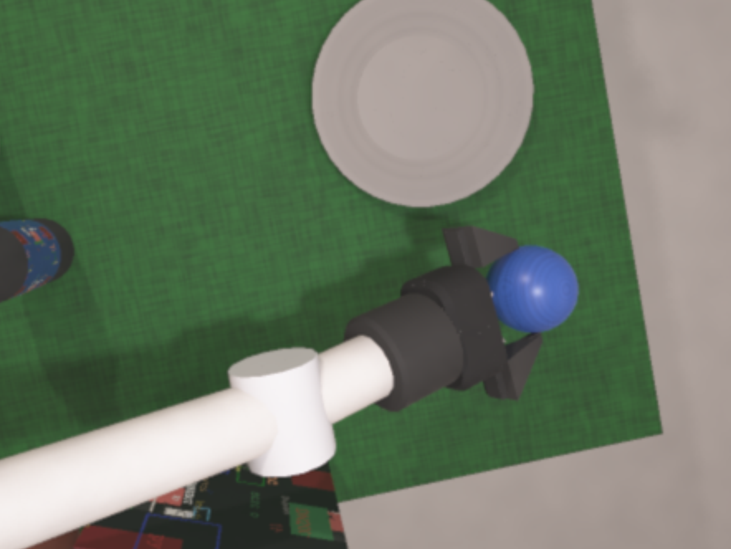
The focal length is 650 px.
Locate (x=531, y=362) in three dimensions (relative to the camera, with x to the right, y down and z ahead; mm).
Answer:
(121, 65, 506)

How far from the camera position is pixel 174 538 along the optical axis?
40.8 centimetres

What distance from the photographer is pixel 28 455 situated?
0.969 feet

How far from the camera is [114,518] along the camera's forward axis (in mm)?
413

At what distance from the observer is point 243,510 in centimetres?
46.5

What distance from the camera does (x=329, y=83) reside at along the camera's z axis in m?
0.567

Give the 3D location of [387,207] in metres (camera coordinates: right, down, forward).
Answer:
(0.019, -0.062, 0.604)

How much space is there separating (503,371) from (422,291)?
0.091 meters

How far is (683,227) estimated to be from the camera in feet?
5.030

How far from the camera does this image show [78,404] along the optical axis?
58.3cm

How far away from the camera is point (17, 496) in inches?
10.94

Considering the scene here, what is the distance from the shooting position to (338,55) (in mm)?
565

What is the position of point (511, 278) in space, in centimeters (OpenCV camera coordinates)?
(10.5, 0.3, 49.2)
